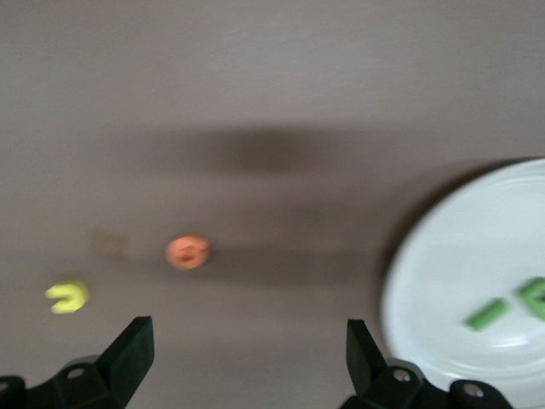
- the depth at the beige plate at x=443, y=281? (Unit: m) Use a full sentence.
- The beige plate at x=443, y=281 has a depth from the camera of 0.239 meters.
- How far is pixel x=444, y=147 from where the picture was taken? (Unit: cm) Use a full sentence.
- Relative to the camera, pixel x=444, y=147 sits at a depth of 21.6 centimeters.
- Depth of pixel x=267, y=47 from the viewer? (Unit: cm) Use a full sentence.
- Pixel x=267, y=47 has a depth from the camera of 20.4 centimeters.
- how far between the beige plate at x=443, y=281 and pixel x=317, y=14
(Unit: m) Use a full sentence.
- The straight-line distance between the beige plate at x=443, y=281 and pixel x=317, y=14 is 0.201 meters.
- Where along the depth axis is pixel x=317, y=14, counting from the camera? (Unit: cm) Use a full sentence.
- Pixel x=317, y=14 sits 19.8 centimeters from the camera.
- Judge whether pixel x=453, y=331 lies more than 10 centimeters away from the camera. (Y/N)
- Y
